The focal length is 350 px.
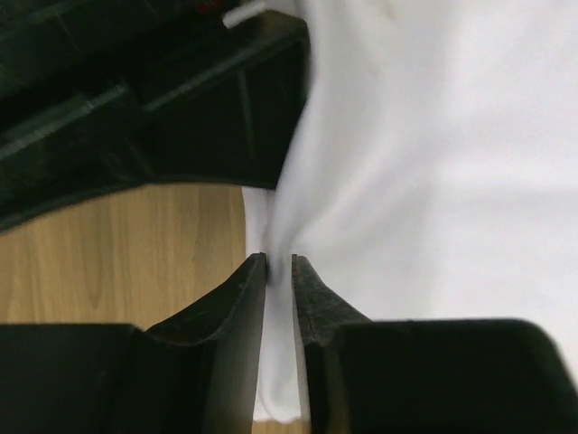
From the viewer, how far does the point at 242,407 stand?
0.278ft

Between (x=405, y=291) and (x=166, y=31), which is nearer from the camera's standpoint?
(x=166, y=31)

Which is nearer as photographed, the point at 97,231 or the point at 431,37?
the point at 431,37

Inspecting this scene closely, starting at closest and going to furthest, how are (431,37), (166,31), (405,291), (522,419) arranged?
1. (522,419)
2. (166,31)
3. (431,37)
4. (405,291)

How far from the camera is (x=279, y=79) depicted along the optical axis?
0.115 meters

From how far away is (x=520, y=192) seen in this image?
173 mm

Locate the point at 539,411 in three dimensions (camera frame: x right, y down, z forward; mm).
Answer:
(20, 16, 29)

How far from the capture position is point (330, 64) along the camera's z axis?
15.0 cm

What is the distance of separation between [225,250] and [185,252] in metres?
0.025

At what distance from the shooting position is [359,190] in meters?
0.172

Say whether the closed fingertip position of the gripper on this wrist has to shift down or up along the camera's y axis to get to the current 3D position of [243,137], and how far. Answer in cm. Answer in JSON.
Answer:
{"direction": "up", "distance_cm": 4.6}

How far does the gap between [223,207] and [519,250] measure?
159 mm

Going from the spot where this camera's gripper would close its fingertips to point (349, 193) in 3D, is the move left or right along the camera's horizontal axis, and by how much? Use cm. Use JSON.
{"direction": "right", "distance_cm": 3.4}

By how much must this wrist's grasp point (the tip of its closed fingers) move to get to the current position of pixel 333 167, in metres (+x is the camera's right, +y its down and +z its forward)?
(0.025, -0.041, 0.014)

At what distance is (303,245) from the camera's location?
0.545 ft

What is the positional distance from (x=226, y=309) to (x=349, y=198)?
101 mm

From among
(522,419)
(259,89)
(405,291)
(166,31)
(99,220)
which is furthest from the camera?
(99,220)

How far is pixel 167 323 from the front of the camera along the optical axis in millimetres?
78

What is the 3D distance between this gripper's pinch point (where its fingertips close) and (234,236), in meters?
0.064

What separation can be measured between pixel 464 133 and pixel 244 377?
0.151 meters

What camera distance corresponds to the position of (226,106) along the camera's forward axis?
0.111 metres

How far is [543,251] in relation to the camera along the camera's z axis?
0.176 meters

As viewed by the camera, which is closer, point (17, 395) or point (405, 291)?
point (17, 395)

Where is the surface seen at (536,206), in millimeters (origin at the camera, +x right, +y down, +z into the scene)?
(122, -8, 173)

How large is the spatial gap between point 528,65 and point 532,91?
0.039ft

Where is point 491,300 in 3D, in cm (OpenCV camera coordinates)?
(10.5, 4.1, 18.4)

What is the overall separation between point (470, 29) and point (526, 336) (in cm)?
17.1
